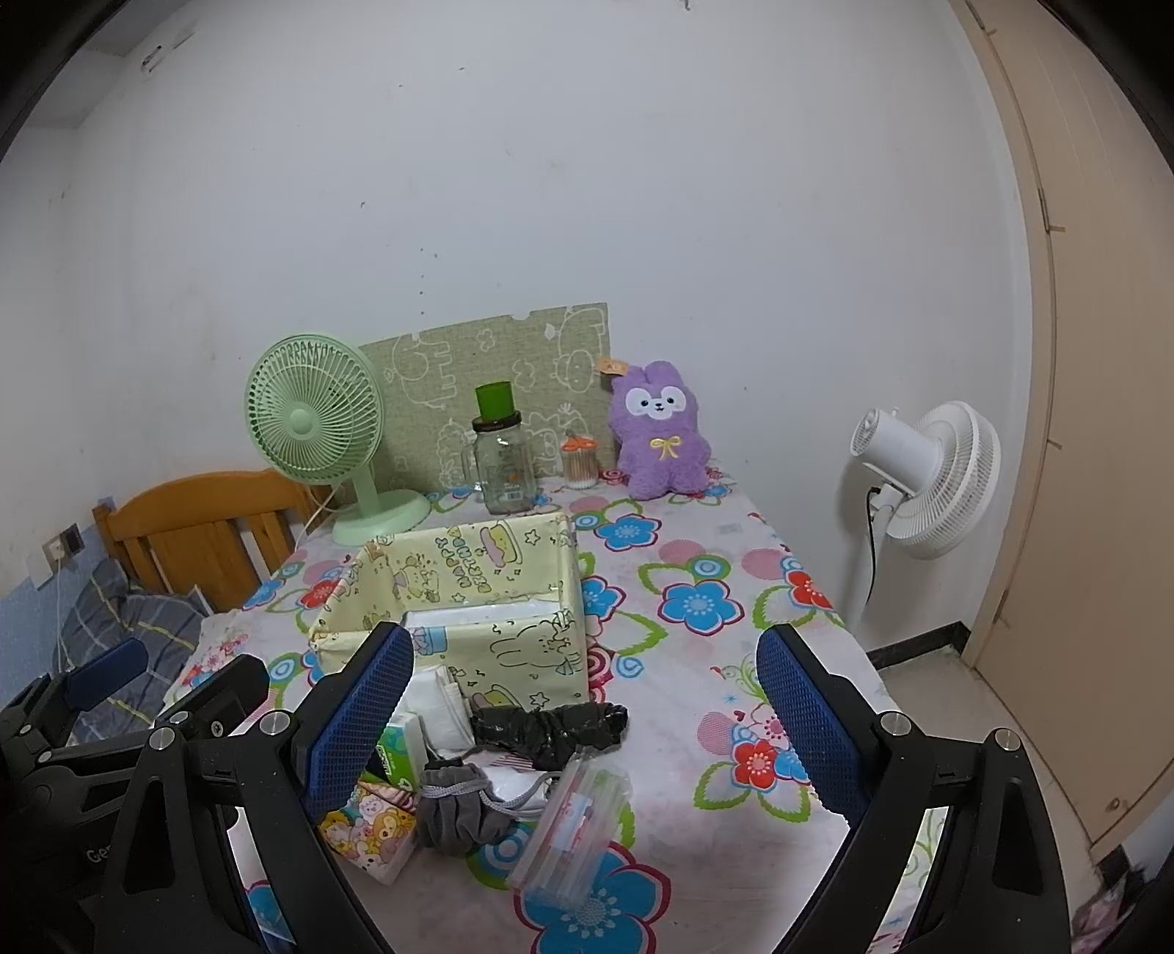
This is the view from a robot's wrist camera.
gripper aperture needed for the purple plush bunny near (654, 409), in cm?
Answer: About 11.9 cm.
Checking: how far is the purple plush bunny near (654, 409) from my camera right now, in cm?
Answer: About 64.3 cm.
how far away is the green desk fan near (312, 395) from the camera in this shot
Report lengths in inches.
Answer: About 19.2 in.
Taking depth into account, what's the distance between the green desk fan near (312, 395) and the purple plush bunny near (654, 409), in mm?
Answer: About 472 mm.
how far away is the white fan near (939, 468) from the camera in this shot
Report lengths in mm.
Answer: About 569 mm.
